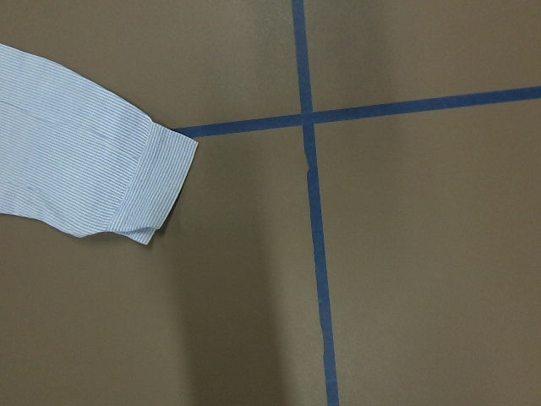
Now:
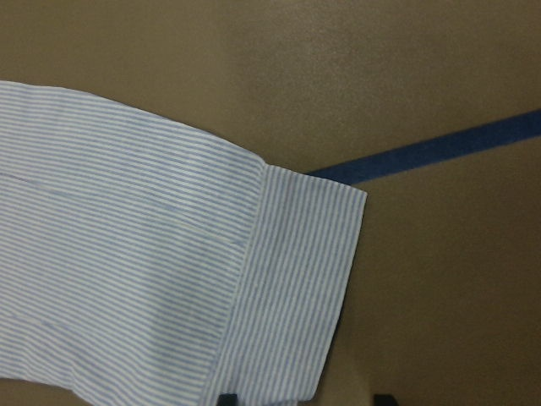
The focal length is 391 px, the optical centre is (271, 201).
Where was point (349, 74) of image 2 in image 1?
[198, 84]
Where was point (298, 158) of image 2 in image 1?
[169, 121]
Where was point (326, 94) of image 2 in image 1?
[186, 92]
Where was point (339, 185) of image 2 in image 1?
[186, 137]
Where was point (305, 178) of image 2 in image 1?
[170, 131]
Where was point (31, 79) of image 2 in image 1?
[25, 49]
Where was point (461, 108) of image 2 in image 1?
[243, 111]
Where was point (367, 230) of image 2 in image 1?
[195, 160]
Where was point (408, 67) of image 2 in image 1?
[225, 86]
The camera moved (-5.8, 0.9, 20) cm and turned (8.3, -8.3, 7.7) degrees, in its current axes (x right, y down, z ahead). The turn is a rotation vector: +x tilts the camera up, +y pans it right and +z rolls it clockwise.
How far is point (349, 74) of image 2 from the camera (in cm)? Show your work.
In image 1: (198, 84)
Lens distortion: small
Corrected for the turn = (198, 84) rotated by (-8.3, 8.3, -7.7) degrees = (246, 152)
Parallax in x = 246 - 349 = -103 px
Pixels from centre = 246 - 271 = -25 px
Depth = (focal length * move right - pixels from centre * move ahead) / parallax = (391 * (-5.8) - (-25) * 20) / (-103) = (-2267.8 - (-500)) / (-103) = -1767.8 / (-103) = 17.2 cm
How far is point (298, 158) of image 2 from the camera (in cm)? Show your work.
In image 1: (169, 121)
Lens distortion: small
Corrected for the turn = (169, 121) rotated by (-8.3, 8.3, -7.7) degrees = (223, 190)
Parallax in x = 223 - 298 = -75 px
Pixels from centre = 223 - 271 = -48 px
Depth = (focal length * move right - pixels from centre * move ahead) / parallax = (391 * (-5.8) - (-48) * 20) / (-75) = (-2267.8 - (-960)) / (-75) = -1307.8 / (-75) = 17.4 cm
